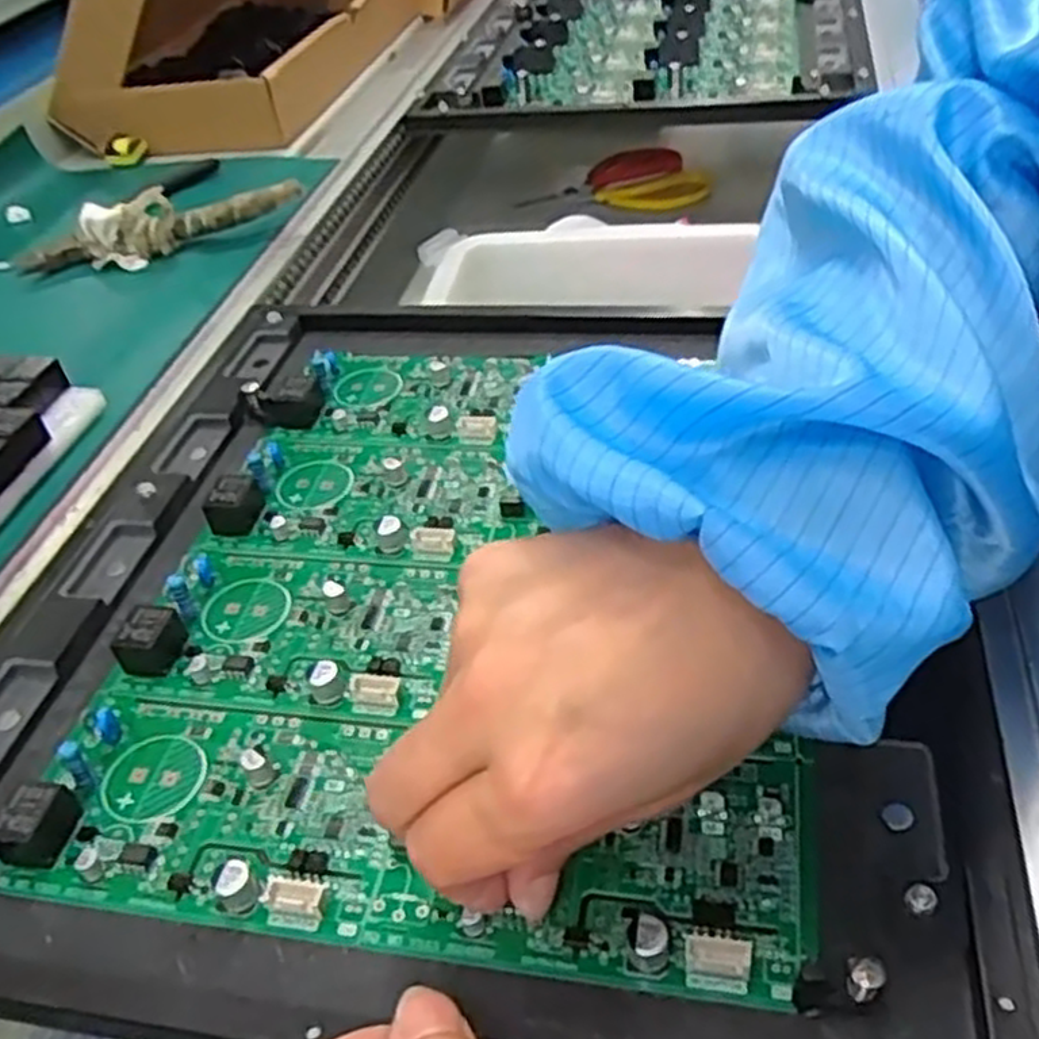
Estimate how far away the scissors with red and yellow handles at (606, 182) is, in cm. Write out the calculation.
Edge pixels: (517, 203), (683, 212)
True span ≈ 14.2 cm
Span in pixels = √((683 − 517)² + (212 − 203)²) = 166 px
Focal length ≈ 970 px
Depth = focal length × true span ÷ span in pixels = 970 × 14.2 ÷ 166 = 83.0 cm
